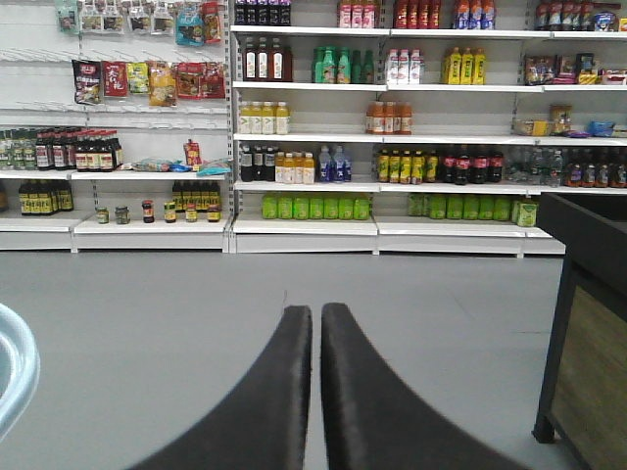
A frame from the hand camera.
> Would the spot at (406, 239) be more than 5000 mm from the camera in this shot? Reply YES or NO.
NO
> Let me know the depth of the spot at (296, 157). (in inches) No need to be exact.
109
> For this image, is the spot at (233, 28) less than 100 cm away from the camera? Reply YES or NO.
NO
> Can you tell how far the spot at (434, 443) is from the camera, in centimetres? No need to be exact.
7
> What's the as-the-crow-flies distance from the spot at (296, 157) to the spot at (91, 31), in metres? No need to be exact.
1.48
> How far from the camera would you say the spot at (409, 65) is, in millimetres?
2605
